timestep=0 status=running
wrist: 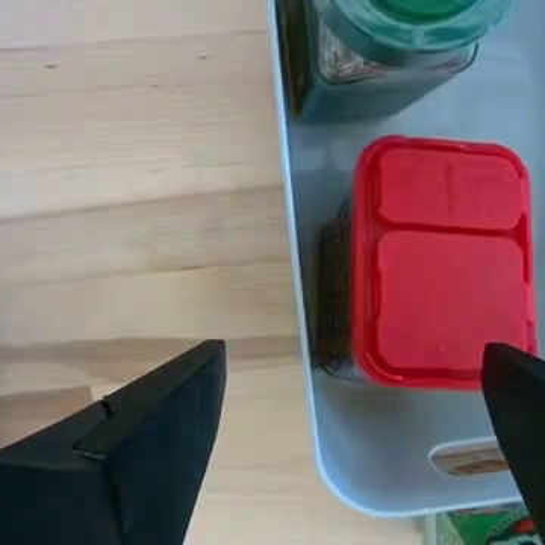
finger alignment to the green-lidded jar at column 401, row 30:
Right 0.8 centimeters, up 6.8 centimeters
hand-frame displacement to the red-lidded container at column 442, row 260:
Right 2.5 centimeters, up 1.6 centimeters, forward 2.7 centimeters
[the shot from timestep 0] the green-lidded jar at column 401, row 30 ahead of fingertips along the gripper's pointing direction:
0.9 centimeters
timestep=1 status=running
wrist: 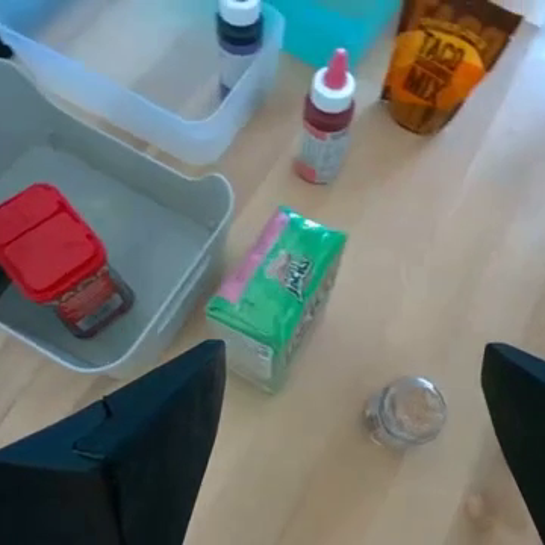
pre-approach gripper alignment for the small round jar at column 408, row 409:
Right 4.8 centimeters, down 11.3 centimeters
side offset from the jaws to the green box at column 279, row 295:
Left 2.3 centimeters
